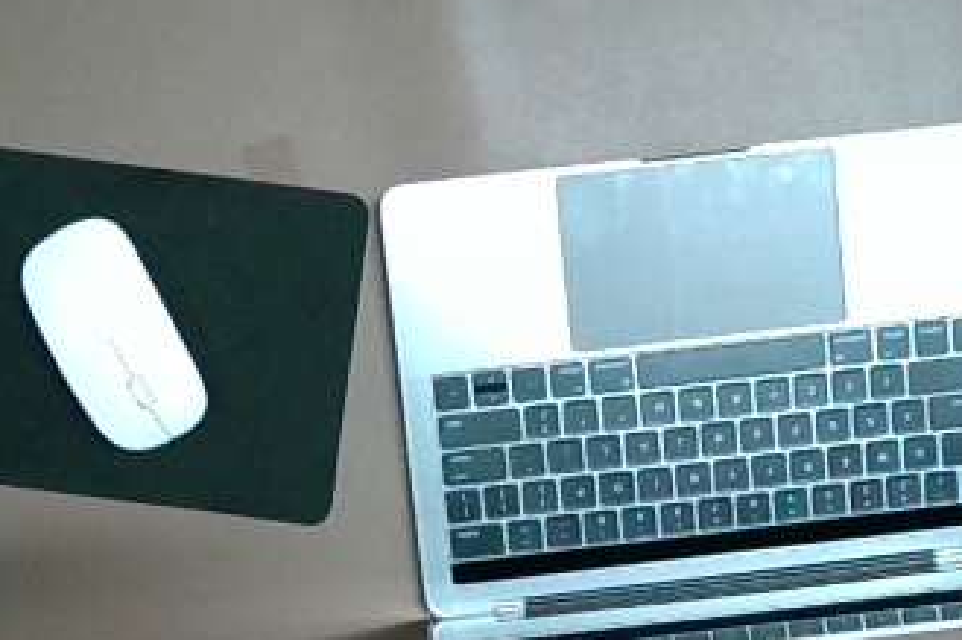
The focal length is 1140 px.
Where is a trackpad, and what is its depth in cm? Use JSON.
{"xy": [703, 246], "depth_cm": 54.5}
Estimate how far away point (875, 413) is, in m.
0.55
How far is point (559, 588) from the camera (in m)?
0.56
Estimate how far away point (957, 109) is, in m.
0.54
